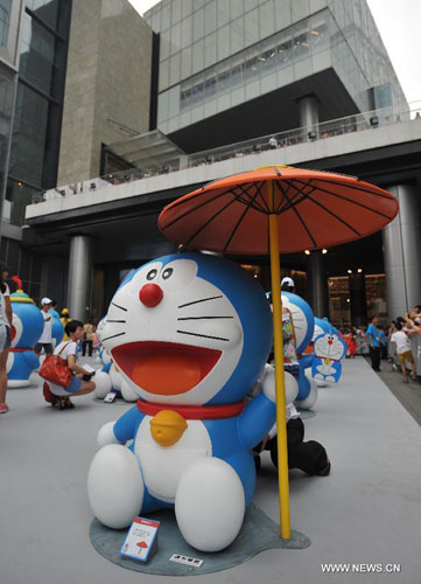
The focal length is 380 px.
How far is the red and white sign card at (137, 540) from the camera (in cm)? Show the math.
Endpoints: (145, 518), (134, 560)
Actual size ~ 21.2 cm
Size in the image = sqrt((145 - 134)**2 + (560 - 518)**2) = 43 px
Depth = focal length * actual size / size in the image = 380 * 21.2 / 43 = 187.3 cm
